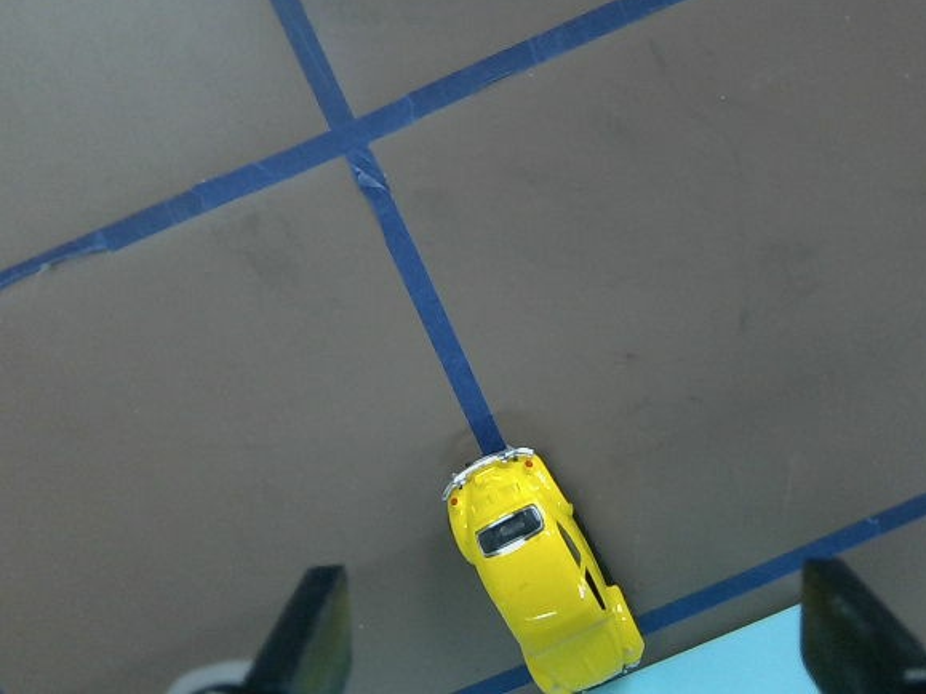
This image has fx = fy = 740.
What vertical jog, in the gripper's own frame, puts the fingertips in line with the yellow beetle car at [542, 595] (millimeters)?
61 millimeters down

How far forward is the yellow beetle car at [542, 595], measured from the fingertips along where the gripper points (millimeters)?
roughly 111 millimeters

